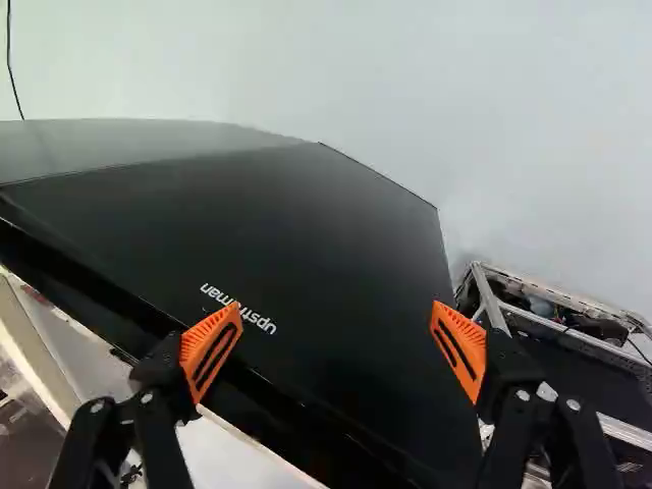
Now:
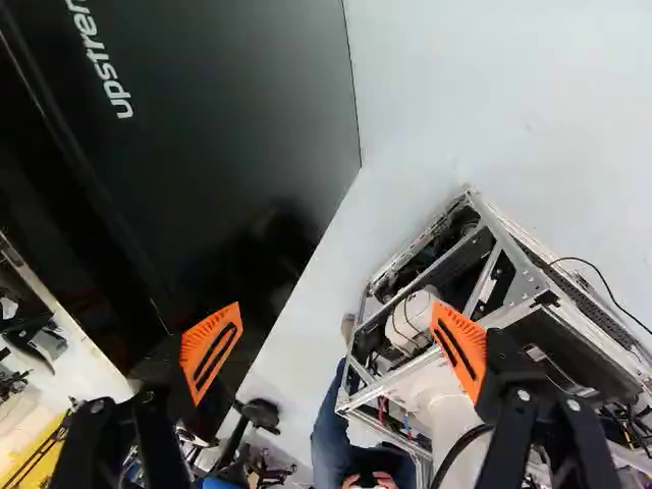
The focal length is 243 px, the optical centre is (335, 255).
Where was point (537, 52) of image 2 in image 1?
[493, 142]
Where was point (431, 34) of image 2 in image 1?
[399, 156]
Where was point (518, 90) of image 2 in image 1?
[488, 173]
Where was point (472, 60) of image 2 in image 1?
[438, 164]
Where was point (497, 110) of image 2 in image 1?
[476, 192]
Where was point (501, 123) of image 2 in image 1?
[484, 200]
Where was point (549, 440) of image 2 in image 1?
on the gripper
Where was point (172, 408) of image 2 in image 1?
on the gripper
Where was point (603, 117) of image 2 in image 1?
[583, 170]
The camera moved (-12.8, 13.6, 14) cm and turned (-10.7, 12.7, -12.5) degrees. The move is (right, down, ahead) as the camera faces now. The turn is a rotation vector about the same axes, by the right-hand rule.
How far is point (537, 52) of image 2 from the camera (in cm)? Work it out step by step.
Same point in image 1: (493, 142)
Lens distortion: too large to triangulate
Estimated depth ≈ 57.4 cm
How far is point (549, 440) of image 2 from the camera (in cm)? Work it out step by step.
Same point in image 1: it moves with the camera, so can't triangulate
Estimated depth ≈ 10.1 cm
